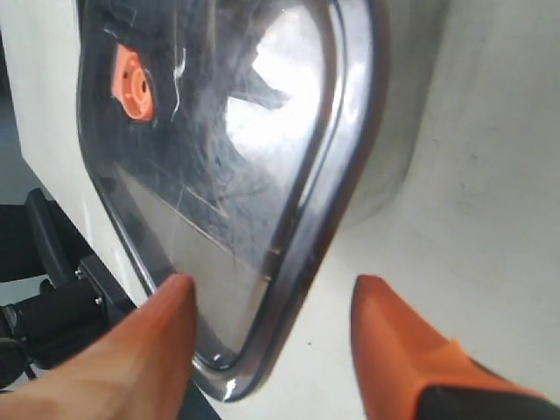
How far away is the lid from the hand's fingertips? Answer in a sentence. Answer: It measures 69 mm.
